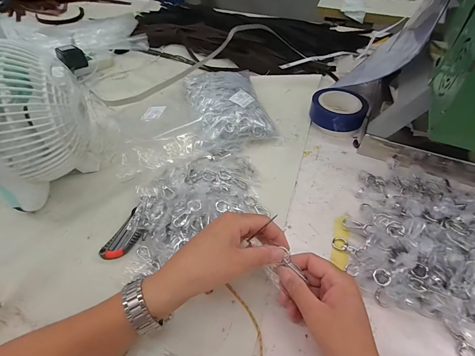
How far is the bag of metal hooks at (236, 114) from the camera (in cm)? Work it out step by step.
Edge pixels: (184, 81), (277, 137)
Actual span: about 24.0 cm
Apparent span = sqrt((277 - 184)^2 + (137 - 81)^2) = 109 px
Focal length: about 280 px
Depth = focal length * actual span / apparent span = 280 * 24.0 / 109 = 61.7 cm
